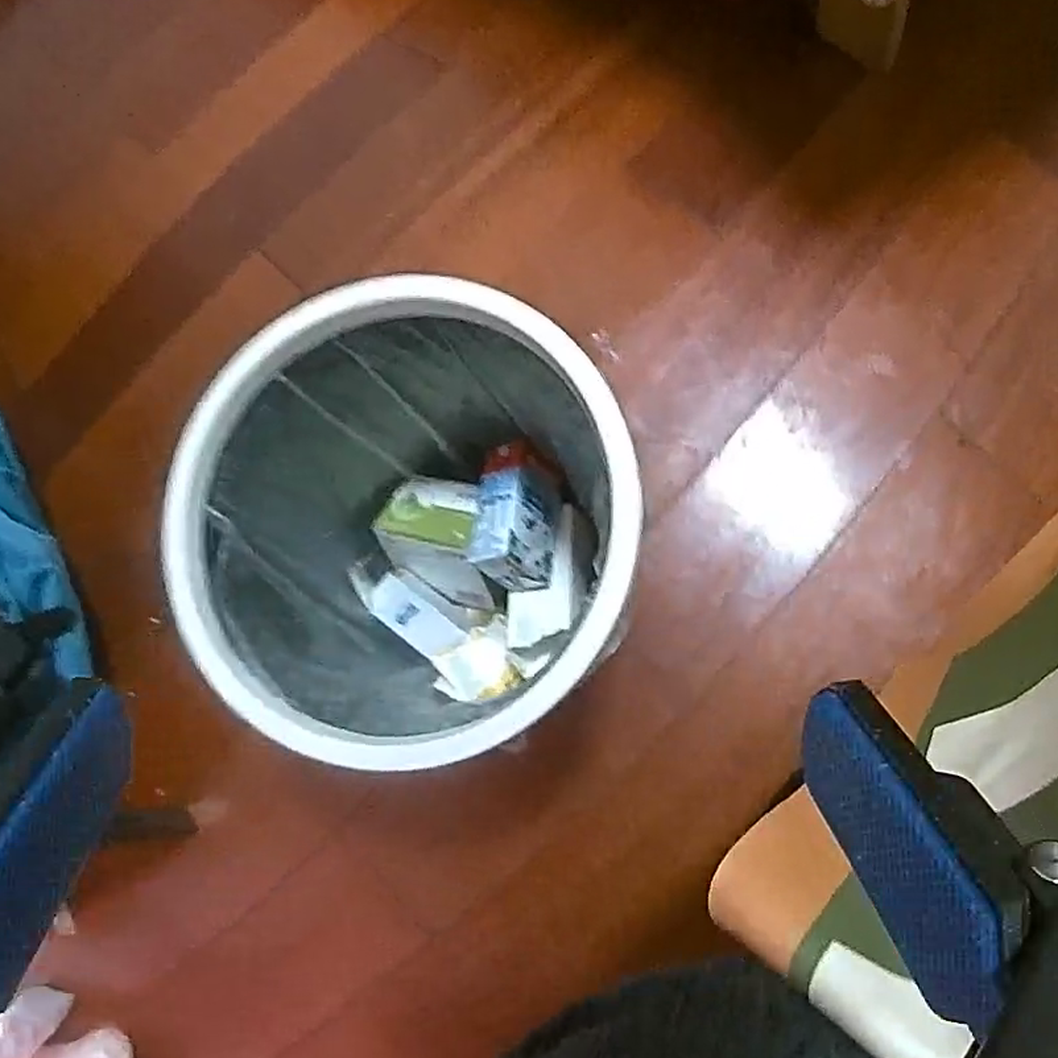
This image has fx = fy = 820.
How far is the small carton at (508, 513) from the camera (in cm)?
56.0
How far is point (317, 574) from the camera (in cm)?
53.6
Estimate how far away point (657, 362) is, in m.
0.674
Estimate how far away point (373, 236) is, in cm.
78.9
